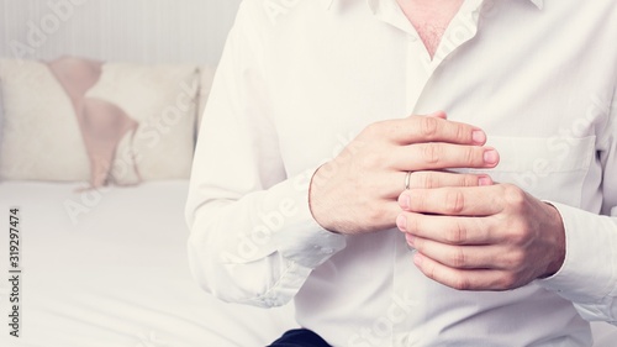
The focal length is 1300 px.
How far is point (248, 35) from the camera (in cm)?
129.2
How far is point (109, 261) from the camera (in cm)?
183.4
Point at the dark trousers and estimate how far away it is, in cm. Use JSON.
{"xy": [300, 340], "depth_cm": 125.7}
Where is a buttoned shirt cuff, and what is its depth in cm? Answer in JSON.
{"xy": [301, 225], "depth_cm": 115.4}
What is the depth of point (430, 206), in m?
1.04
